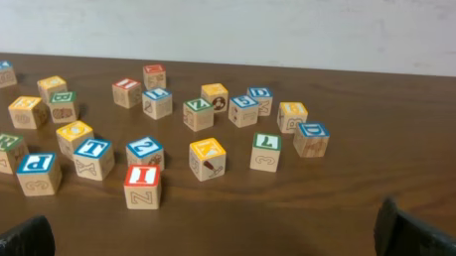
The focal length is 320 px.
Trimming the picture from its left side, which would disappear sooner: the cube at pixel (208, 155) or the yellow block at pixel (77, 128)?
The yellow block.
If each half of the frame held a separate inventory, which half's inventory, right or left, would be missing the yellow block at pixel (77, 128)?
Right.
